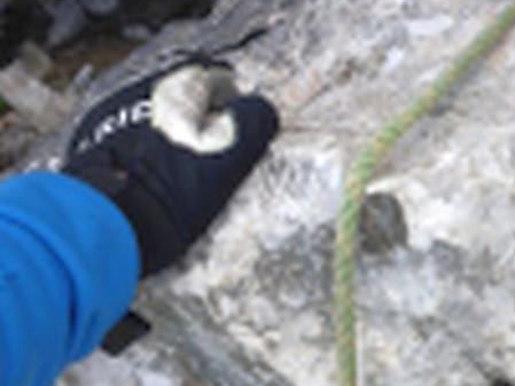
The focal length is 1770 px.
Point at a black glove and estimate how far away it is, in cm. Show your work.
Location: (169, 159)
Edge pixels: (102, 345), (212, 61)
Size in pixels = √((212 - 102)² + (345 - 61)²) = 305 px
Physical size ≈ 16.1 cm
Distance from the camera = focal length · physical size / size in pixels = 1770 · 16.1 / 305 = 93.4 cm
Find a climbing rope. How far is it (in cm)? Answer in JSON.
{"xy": [345, 308], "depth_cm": 87.5}
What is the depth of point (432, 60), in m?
0.942
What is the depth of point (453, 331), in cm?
91.5
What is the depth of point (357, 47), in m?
0.972
